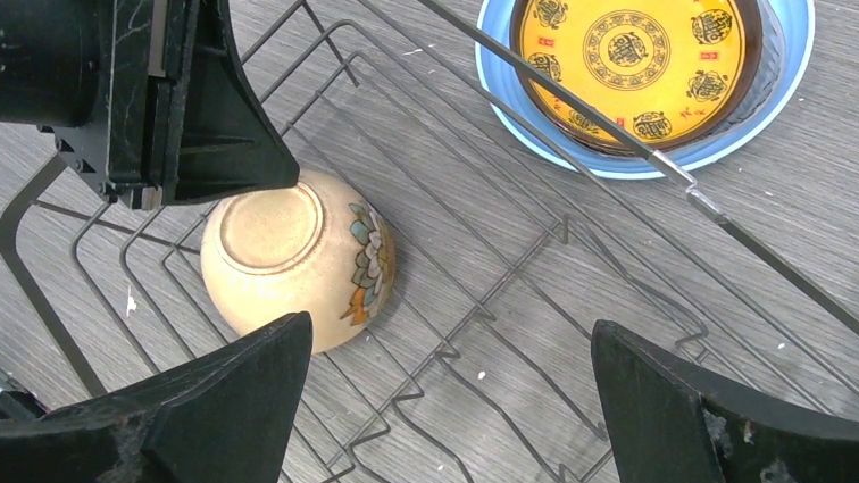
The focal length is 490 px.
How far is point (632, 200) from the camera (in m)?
0.311
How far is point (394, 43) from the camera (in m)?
0.371
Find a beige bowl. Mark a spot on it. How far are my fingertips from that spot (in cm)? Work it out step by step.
Where the fingertips would meet: pixel (447, 330), depth ≈ 14.9 cm
Beige bowl: pixel (299, 243), depth ≈ 25.8 cm
Ahead = object depth − fingertip depth = 25.8 − 14.9 = 10.9 cm
Right of the fingertips ≈ -8.0 cm
Down from the fingertips ≈ -3.3 cm
Total distance = √(ahead² + right² + down²) = √(10.9² + (-8.0)² + (-3.3)²) = 13.9 cm
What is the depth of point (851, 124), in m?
0.292
